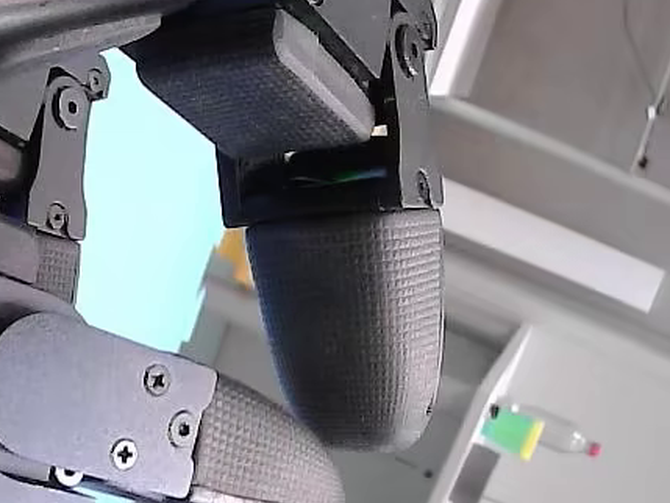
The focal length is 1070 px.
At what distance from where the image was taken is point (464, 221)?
2705 mm

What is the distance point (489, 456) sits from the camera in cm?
168.6

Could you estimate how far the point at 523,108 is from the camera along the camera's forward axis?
2692 millimetres

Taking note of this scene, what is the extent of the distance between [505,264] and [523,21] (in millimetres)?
644

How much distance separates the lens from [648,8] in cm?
258.4

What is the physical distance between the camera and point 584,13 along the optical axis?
103.56 inches

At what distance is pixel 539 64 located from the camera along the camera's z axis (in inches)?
105.23

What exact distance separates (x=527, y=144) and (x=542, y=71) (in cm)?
20.4

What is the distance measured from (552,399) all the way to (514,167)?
62.7 centimetres

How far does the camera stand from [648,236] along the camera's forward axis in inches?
103.07

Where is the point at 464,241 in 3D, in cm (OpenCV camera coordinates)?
(33.3, -2.7, 272.9)

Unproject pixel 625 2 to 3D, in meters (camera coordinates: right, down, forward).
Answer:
(0.759, -0.662, 2.600)

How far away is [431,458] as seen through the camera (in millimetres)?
1652

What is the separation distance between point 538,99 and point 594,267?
0.458 meters

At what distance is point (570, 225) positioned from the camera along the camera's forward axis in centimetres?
266.5

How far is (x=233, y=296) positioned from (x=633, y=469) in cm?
114.5

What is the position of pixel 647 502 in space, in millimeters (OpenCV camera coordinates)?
(736, 578, 2339)

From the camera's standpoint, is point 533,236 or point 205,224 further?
point 533,236

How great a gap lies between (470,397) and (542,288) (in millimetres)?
1073
